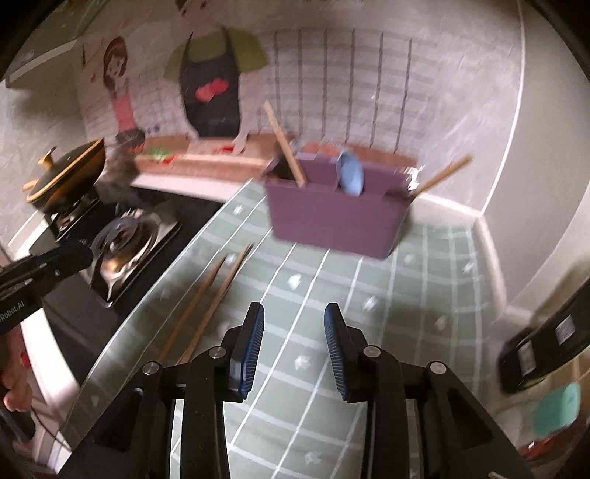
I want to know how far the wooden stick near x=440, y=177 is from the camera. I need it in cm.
Close to 17 cm.

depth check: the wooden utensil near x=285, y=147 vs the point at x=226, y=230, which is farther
the point at x=226, y=230

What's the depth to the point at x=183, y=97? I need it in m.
The point at x=183, y=97 sits about 0.37 m away.

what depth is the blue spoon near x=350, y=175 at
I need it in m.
Roughly 0.29 m.

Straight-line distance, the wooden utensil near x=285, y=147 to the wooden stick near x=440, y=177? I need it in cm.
It's about 21 cm.

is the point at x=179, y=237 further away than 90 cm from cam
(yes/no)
no

